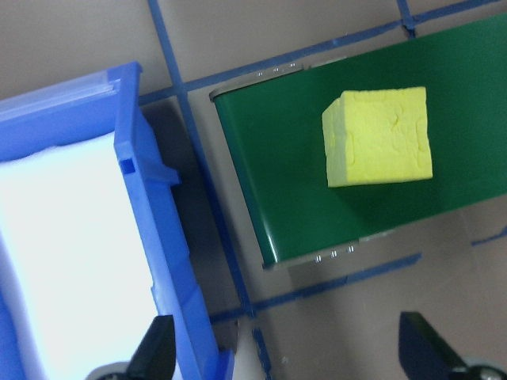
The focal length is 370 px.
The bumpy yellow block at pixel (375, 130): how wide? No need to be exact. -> About 7cm.
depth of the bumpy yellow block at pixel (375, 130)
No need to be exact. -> About 24cm.
